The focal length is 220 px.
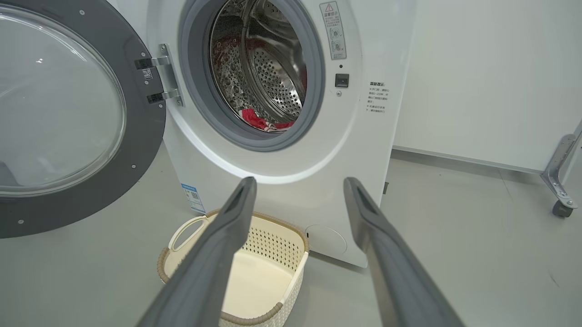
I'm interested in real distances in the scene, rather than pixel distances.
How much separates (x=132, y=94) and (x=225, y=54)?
36.9 centimetres

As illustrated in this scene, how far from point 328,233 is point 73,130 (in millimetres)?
532

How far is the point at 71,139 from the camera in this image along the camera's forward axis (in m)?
0.376

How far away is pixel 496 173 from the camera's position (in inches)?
35.44

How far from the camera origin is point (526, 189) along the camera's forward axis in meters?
0.809

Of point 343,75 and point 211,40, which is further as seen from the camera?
point 211,40

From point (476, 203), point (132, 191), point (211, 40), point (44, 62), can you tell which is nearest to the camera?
point (44, 62)

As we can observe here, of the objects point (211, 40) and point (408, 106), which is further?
point (408, 106)

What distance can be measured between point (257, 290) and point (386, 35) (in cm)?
55.5

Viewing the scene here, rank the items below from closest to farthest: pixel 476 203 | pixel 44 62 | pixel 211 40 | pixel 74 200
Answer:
pixel 44 62 < pixel 74 200 < pixel 211 40 < pixel 476 203

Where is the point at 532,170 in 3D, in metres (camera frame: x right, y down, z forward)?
(0.874, -0.024, 0.778)

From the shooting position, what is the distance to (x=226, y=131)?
0.518 meters

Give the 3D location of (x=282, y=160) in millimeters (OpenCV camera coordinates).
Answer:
(-18, -39, 490)

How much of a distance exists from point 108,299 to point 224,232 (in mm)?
672

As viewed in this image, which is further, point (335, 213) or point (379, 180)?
point (335, 213)

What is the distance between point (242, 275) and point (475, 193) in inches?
33.59

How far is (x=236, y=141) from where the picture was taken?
51.6 cm

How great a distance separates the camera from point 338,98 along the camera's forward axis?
374mm

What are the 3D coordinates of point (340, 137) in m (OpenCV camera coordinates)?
(0.089, -0.073, 0.406)

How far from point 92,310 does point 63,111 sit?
0.451 metres

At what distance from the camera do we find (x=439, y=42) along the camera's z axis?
2.284 ft

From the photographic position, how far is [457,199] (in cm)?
78.7

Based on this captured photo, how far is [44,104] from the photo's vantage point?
33.8cm
